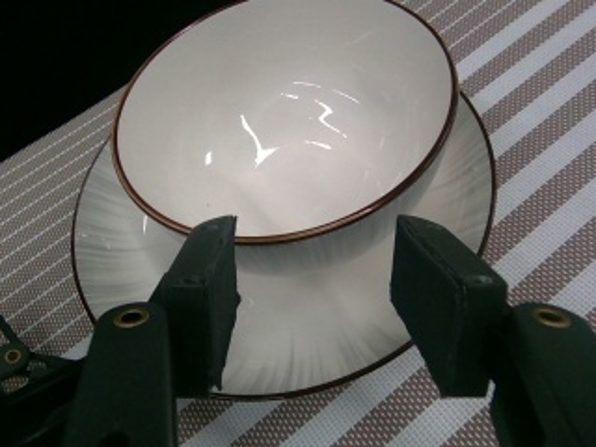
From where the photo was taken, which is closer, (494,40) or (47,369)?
(47,369)

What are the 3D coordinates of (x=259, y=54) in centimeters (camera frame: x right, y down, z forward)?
(-1.6, -7.0, 16.7)

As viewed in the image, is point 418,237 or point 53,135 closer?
point 418,237

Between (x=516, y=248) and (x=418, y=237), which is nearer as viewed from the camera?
(x=418, y=237)

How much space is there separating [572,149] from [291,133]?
12.6 cm

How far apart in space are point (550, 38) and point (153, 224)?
0.749 ft

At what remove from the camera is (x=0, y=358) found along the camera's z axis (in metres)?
0.134

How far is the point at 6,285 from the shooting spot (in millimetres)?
208

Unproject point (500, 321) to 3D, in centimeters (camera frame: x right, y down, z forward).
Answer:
(3.3, 1.6, 6.8)

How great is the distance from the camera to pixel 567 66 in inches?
8.17

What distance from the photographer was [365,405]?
0.489ft

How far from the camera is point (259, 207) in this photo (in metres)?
0.181

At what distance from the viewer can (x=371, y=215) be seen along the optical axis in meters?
0.098

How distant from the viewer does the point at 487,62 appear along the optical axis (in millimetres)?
219

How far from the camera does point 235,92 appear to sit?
0.174 m

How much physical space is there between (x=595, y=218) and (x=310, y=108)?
4.91 inches

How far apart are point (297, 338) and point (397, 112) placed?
95mm

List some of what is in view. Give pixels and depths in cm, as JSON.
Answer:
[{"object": "plate", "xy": [308, 315], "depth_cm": 16.1}]
